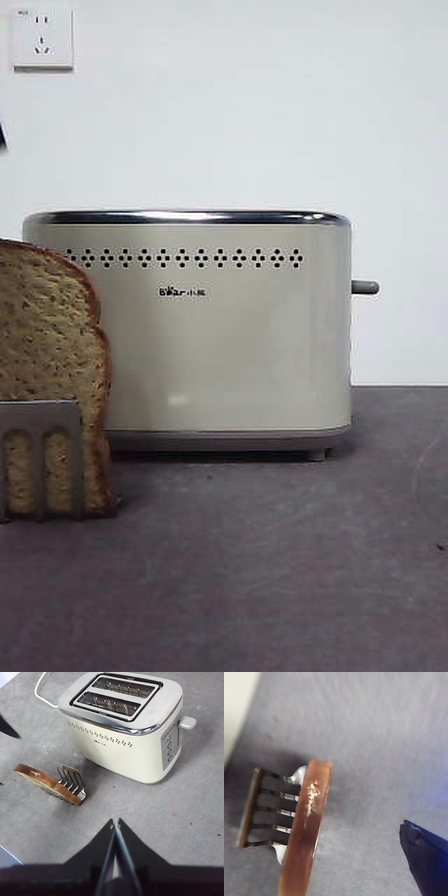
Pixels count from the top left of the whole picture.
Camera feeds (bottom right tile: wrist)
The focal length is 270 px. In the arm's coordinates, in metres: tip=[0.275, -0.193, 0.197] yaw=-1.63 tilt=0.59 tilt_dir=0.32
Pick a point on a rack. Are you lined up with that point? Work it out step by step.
Rack: at (265, 808)
Spot straight below the gripper: (350, 828)
Error right in the picture ~ -0.089 m
Error up in the picture ~ 0.023 m
Picture right, in the arm's axes = (cos(yaw), sin(yaw)) = (cos(-1.63), sin(-1.63)) = (-0.059, -0.998)
Picture up, in the arm's axes = (-sin(yaw), cos(yaw)) = (0.998, -0.059)
Move = error right * picture right + error up * picture up = -0.089 * (-0.059, -0.998) + 0.023 * (0.998, -0.059) = (0.028, 0.087) m
New position = tip + move = (0.275, -0.193) + (0.028, 0.087) = (0.303, -0.106) m
Length of the move = sqrt(0.028**2 + 0.087**2) = 0.091 m
Lined up (within 0.02 m)? 0.091 >= 0.02, so no
